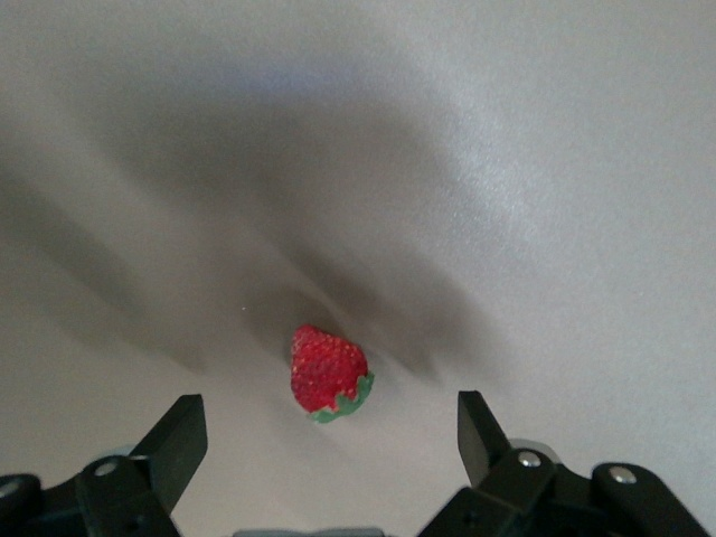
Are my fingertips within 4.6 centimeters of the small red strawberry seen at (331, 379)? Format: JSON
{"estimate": true}
